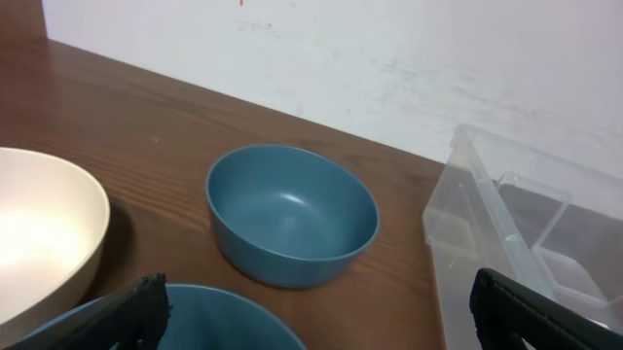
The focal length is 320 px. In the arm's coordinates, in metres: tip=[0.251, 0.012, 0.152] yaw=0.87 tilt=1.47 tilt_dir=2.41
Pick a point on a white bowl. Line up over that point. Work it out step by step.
White bowl: at (54, 209)
Spot straight below the gripper: below the image
Gap right in the image ≈ -0.178 m
Gap up in the image ≈ 0.140 m
Image right, in the arm's axes = (cos(yaw), sin(yaw)) = (cos(0.87), sin(0.87)) = (0.645, 0.764)
Image up, in the arm's axes = (-sin(yaw), cos(yaw)) = (-0.764, 0.645)
Move = gap right × image right + gap up × image up = -0.178 × (0.645, 0.764) + 0.140 × (-0.764, 0.645) = (-0.222, -0.046) m
Goal = tip + move = (0.251, 0.012) + (-0.222, -0.046) = (0.029, -0.034) m
Distance to move = √((-0.222)² + (-0.046)²) = 0.227 m
Lined up before moving (within 0.02 m)? 0.227 ≥ 0.02, so no
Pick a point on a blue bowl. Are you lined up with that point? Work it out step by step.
Blue bowl: at (297, 222)
Spot straight below the gripper: below the image
Gap right in the image ≈ 0.031 m
Gap up in the image ≈ 0.216 m
Image right, in the arm's axes = (cos(yaw), sin(yaw)) = (cos(0.87), sin(0.87)) = (0.645, 0.764)
Image up, in the arm's axes = (-sin(yaw), cos(yaw)) = (-0.764, 0.645)
Move = gap right × image right + gap up × image up = 0.031 × (0.645, 0.764) + 0.216 × (-0.764, 0.645) = (-0.145, 0.163) m
Goal = tip + move = (0.251, 0.012) + (-0.145, 0.163) = (0.106, 0.175) m
Distance to move = √((-0.145)² + 0.163²) = 0.218 m
Lined up (within 0.02 m)? 0.218 ≥ 0.02, so no
